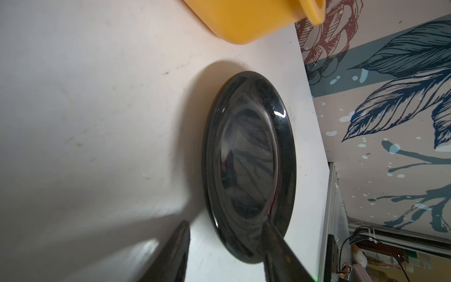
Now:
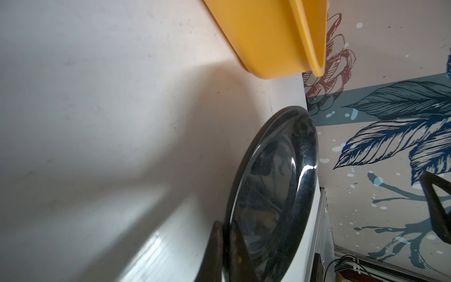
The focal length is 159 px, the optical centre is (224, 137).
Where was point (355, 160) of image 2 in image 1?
[367, 128]
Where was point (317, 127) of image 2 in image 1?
[319, 96]
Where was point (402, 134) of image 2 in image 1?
[423, 91]
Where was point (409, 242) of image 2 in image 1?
[430, 208]
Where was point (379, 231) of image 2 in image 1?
[396, 199]
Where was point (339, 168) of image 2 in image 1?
[348, 139]
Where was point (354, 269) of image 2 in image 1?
[370, 239]
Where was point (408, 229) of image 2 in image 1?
[429, 195]
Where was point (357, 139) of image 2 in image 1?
[368, 105]
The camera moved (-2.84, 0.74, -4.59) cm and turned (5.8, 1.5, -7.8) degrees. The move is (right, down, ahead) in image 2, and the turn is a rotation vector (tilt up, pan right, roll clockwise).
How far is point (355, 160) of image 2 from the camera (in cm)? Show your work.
Same point in image 1: (367, 128)
Lens distortion: small
With the camera's turn undone = (367, 128) rotated by (-5.8, -1.5, 7.8) degrees = (359, 163)
Disparity in x = 359 - 355 = 4 px, too small to triangulate
Depth by eye: about 45.5 cm
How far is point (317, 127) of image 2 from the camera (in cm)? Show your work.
Same point in image 1: (319, 96)
Lens distortion: small
With the camera's turn undone = (319, 96) rotated by (-5.8, -1.5, 7.8) degrees = (315, 126)
Disparity in x = 315 - 317 = -2 px, too small to triangulate
Depth by eye: about 48.2 cm
